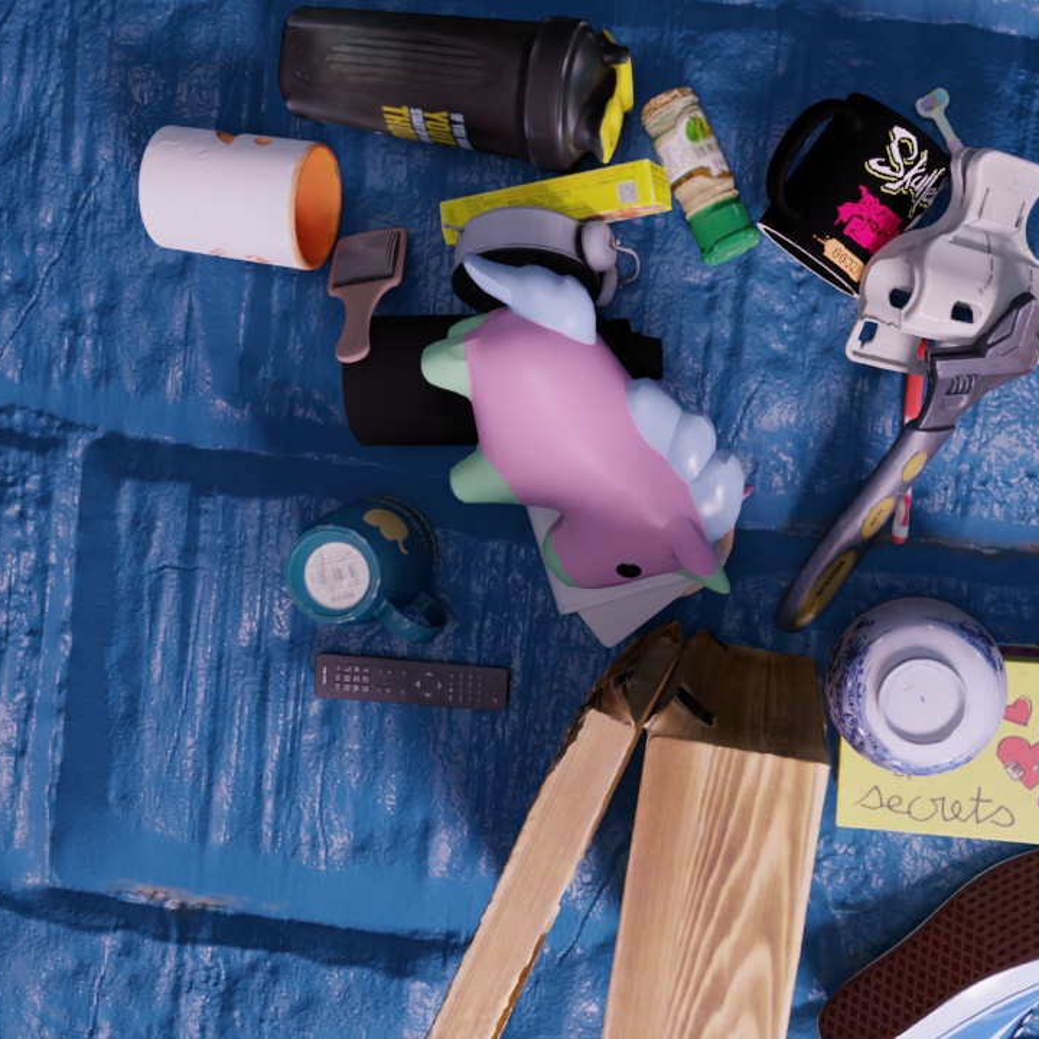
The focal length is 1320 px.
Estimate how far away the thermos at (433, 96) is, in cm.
85.2
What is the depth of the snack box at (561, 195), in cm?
85.9
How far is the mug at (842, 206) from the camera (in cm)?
82.2
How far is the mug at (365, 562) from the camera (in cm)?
87.7
